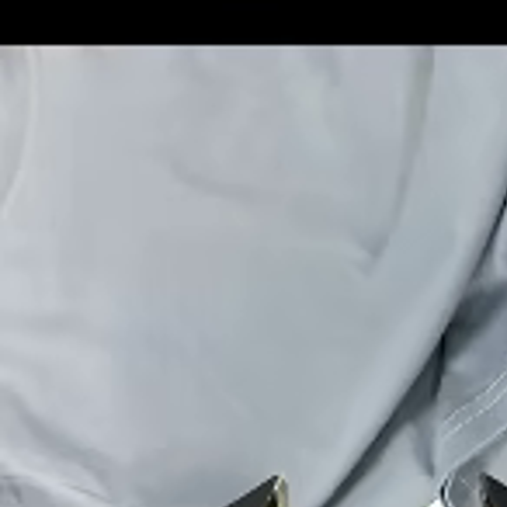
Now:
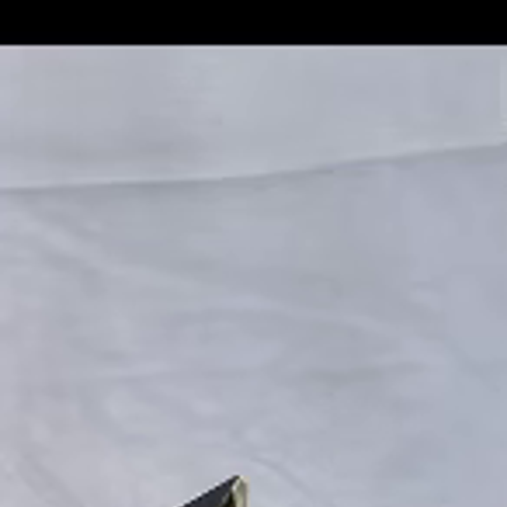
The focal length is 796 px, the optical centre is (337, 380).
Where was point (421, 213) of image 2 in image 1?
out of view
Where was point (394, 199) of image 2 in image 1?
out of view
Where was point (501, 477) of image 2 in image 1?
out of view
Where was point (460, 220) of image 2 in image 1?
out of view
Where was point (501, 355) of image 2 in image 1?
out of view
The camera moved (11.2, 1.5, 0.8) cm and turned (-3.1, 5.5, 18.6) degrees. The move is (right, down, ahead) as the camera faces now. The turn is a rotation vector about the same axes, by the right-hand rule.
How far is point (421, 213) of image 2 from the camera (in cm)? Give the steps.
Match in image 1: out of view, so can't triangulate
Depth ≈ 29.6 cm
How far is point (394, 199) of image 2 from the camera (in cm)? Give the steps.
Match in image 1: out of view, so can't triangulate
Depth ≈ 29.8 cm
